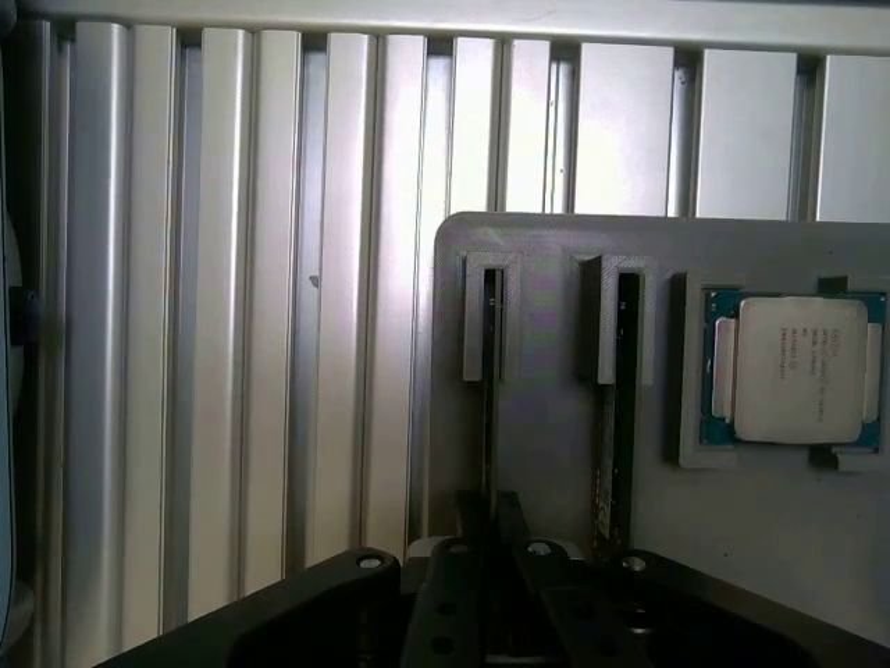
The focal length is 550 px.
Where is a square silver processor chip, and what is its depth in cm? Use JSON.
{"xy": [801, 344], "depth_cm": 15.5}
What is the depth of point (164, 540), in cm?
17.9
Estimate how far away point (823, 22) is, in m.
0.17
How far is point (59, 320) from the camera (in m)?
0.18
